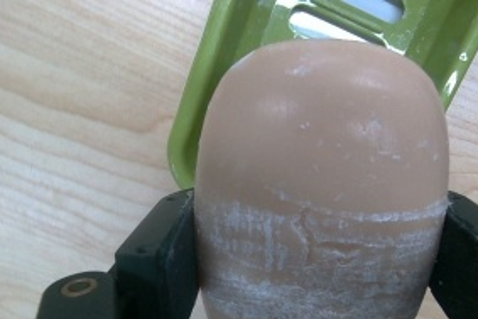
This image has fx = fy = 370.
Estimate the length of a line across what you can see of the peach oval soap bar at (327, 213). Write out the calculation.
True span ≈ 5.3 cm
Edges: (196, 213), (443, 213)
Span in the image = 443 - 196 = 247 px
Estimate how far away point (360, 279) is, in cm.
7.5
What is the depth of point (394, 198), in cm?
7.1
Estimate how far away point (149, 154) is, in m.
0.172
